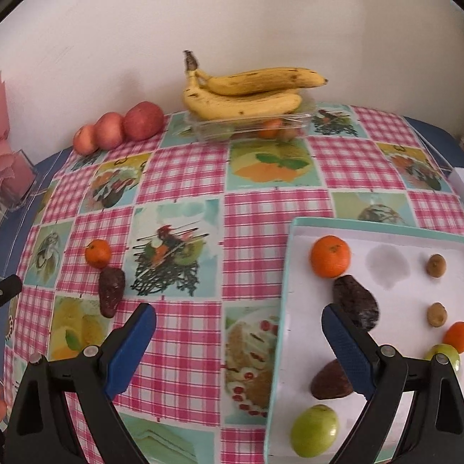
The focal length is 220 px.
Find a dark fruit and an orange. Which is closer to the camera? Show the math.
Dark fruit: at (330, 384), depth ≈ 13.4 cm
Orange: at (330, 255), depth ≈ 17.7 cm
Comparison: 13.4 < 17.7
Closer: dark fruit
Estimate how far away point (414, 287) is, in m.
0.177
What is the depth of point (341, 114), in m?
0.328
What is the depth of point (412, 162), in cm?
25.7
